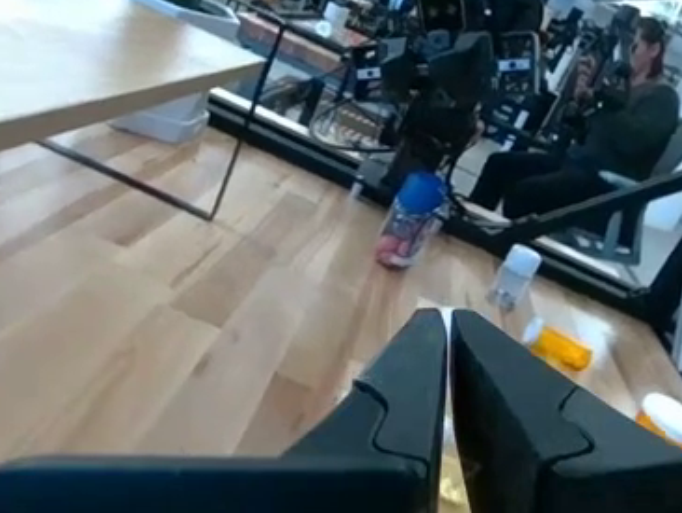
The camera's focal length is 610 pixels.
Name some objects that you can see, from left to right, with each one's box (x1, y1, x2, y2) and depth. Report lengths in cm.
clear bottle with white cap: [486, 244, 542, 312], 61.8 cm
orange pill bottle: [522, 317, 593, 371], 56.9 cm

